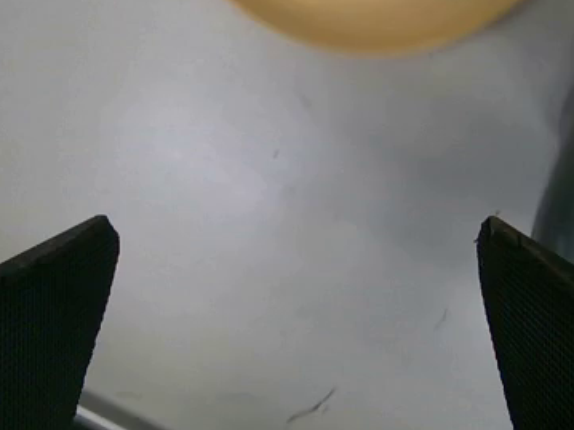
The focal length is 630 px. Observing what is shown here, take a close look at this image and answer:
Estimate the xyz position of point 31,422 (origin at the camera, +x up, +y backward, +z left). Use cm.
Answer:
(-3.5, -11.1, 4.3)

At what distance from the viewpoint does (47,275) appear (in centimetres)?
11.4

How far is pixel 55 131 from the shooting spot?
36.4 cm

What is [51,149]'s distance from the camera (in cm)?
36.9

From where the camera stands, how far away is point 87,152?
1.196ft

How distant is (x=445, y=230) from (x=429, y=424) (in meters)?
0.128

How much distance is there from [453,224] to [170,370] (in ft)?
0.661

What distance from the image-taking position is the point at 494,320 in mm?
133

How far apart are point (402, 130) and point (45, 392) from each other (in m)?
0.243

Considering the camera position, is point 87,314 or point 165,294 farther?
point 165,294

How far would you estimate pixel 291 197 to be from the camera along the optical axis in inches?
13.78

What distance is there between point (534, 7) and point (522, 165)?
0.262ft

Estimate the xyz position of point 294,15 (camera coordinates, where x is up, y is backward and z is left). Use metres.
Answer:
(0.098, -0.301, -0.004)

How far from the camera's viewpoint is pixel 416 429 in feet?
1.288

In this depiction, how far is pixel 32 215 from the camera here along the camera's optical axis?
15.29 inches

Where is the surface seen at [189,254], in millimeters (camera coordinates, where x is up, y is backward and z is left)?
(-23, -376, 57)

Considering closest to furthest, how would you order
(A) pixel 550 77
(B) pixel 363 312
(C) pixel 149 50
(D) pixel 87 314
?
1. (D) pixel 87 314
2. (A) pixel 550 77
3. (C) pixel 149 50
4. (B) pixel 363 312

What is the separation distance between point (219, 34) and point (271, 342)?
0.185m

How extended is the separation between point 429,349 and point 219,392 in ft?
0.445

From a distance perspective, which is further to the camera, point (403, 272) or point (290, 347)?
point (290, 347)

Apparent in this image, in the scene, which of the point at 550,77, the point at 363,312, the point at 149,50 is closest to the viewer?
the point at 550,77

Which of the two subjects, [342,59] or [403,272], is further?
[403,272]

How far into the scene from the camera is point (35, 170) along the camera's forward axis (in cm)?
37.6
